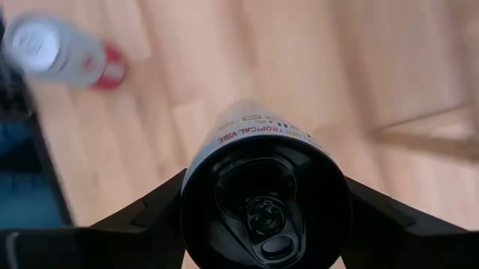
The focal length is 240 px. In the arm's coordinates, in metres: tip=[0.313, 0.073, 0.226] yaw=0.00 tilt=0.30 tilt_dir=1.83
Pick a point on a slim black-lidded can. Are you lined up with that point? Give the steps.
Slim black-lidded can: pixel (264, 196)
Going straight down, the gripper lands at: (260, 177)
Error right in the image ≈ 0.001 m
Error up in the image ≈ 0.002 m
Image right, in the arm's axes = (cos(yaw), sin(yaw)) = (cos(0.00), sin(0.00)) = (1.000, 0.000)
Image up, in the arm's axes = (-sin(yaw), cos(yaw)) = (0.000, 1.000)
Move = error right * image right + error up * image up = 0.001 * (1.000, 0.000) + 0.002 * (0.000, 1.000) = (0.001, 0.002) m
Target = tip + move = (0.313, 0.073) + (0.001, 0.002) = (0.314, 0.075) m
Length of the move = sqrt(0.001^2 + 0.002^2) = 0.002 m
Lined up (within 0.02 m)? 0.002 < 0.02, so yes
